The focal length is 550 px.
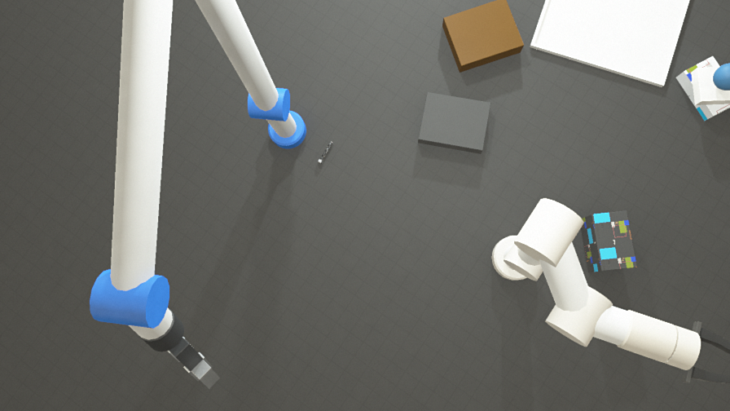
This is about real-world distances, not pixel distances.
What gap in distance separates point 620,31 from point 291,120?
31.08 inches

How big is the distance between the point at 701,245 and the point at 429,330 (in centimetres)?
61.9

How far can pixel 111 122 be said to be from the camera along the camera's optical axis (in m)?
1.326

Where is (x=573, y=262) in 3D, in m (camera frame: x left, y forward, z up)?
(-0.317, 0.836, -0.086)

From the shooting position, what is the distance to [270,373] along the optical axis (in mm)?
1210

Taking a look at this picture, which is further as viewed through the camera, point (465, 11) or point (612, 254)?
point (465, 11)

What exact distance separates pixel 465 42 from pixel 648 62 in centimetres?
42.2

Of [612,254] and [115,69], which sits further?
[115,69]

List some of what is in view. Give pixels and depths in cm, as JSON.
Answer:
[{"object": "box", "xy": [608, 241], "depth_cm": 112.9}]

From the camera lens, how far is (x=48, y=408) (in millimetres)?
1229

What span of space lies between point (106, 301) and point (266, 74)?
491 mm

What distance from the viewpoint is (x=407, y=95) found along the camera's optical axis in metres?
1.290

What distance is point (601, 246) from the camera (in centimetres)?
112.9

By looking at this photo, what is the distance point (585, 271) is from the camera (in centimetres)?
120.3

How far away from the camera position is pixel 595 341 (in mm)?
1179

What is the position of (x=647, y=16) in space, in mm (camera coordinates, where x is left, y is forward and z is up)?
(-657, 1281, 439)

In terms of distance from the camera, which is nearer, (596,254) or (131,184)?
(131,184)

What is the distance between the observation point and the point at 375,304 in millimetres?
1220
